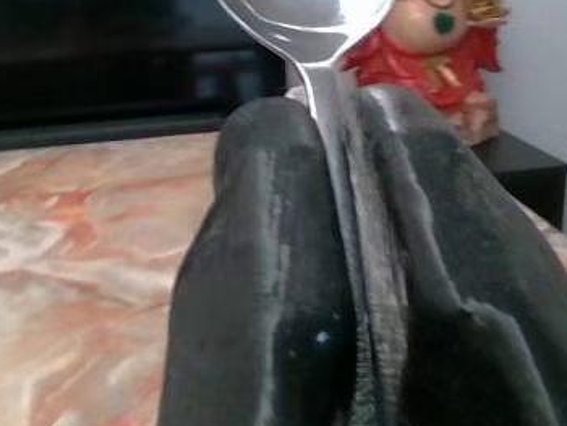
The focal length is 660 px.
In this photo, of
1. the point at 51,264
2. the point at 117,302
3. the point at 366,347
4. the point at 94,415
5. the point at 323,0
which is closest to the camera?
the point at 366,347

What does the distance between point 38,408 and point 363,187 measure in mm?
308

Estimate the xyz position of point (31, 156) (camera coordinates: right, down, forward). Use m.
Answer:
(-0.306, -0.069, 0.768)

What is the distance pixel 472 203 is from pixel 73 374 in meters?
0.334

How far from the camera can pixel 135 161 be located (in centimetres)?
73.0

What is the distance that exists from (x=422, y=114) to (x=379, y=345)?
0.104ft

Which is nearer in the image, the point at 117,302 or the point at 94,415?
the point at 94,415

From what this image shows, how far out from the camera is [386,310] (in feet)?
0.220

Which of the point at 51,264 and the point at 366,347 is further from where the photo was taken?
the point at 51,264

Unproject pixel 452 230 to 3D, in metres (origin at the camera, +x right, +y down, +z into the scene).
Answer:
(0.017, 0.002, 0.065)

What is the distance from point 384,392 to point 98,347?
13.48 inches

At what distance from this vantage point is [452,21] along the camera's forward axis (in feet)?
3.714

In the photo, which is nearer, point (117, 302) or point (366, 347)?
point (366, 347)

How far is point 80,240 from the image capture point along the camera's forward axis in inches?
20.64

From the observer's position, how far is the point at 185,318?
2.53 inches

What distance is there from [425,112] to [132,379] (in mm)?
305

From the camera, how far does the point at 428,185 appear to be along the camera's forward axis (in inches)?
2.73

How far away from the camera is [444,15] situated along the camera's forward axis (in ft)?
3.689

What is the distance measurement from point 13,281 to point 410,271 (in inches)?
17.76

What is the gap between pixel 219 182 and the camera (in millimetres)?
76

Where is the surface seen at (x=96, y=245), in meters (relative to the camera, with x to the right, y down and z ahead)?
(-0.149, 0.025, 0.513)

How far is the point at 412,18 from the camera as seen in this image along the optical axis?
1.114m

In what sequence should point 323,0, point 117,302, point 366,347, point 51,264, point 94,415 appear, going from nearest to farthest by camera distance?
point 366,347 → point 323,0 → point 94,415 → point 117,302 → point 51,264
